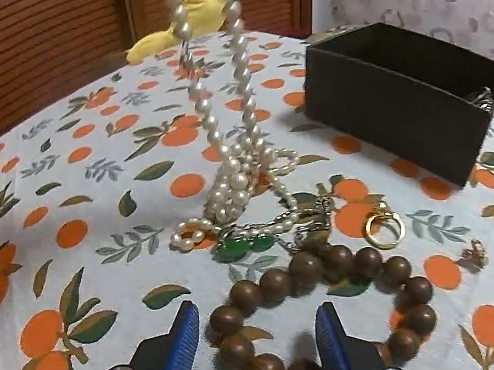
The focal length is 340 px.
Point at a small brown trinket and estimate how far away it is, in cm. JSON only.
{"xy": [275, 280], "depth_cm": 13.9}
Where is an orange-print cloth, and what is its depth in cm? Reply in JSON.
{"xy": [46, 263], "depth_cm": 16.5}
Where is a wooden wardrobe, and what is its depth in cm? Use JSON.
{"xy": [34, 5], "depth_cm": 51.9}
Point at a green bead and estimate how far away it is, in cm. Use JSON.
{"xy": [260, 243], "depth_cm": 16.8}
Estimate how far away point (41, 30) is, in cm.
56.9
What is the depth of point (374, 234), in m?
0.167
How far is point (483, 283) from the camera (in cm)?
14.1
